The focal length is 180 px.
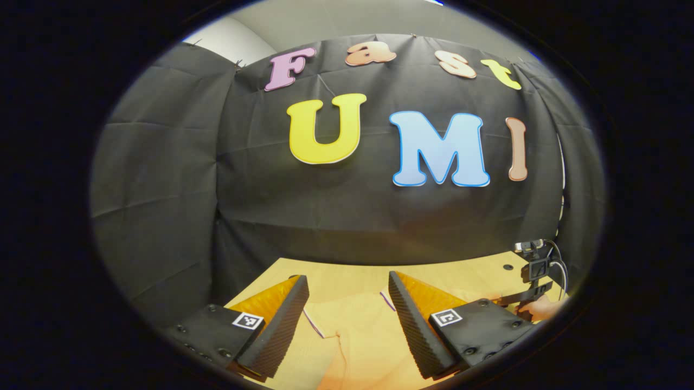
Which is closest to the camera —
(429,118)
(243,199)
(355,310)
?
(355,310)

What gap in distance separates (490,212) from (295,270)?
55.9 cm

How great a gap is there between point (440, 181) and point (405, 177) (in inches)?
3.41

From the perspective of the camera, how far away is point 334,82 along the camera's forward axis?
38.2cm

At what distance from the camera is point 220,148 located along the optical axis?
0.449m

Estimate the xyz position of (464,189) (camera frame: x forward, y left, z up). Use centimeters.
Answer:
(36.3, -29.5, 2.8)

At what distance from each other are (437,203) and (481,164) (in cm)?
17.1

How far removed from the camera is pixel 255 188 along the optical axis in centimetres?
44.7

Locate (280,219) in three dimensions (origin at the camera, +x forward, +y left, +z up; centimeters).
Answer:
(44.3, 18.2, -6.0)

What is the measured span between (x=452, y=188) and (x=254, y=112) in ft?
2.019

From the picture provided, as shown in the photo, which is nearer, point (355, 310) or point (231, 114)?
point (355, 310)

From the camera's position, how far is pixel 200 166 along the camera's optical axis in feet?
1.348

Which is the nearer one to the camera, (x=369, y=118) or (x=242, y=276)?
(x=369, y=118)

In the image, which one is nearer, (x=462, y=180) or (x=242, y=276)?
(x=462, y=180)

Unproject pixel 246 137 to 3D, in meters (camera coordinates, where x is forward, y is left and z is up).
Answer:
(0.435, 0.306, 0.216)

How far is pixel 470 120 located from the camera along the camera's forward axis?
0.317 meters

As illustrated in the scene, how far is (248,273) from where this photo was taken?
50.1 centimetres

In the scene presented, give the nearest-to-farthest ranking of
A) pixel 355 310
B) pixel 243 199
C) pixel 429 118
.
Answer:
pixel 355 310, pixel 429 118, pixel 243 199

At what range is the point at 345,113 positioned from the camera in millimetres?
383

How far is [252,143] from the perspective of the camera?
437 mm

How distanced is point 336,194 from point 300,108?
0.284m

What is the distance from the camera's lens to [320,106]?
394mm

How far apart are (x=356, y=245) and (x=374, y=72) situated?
0.537 m
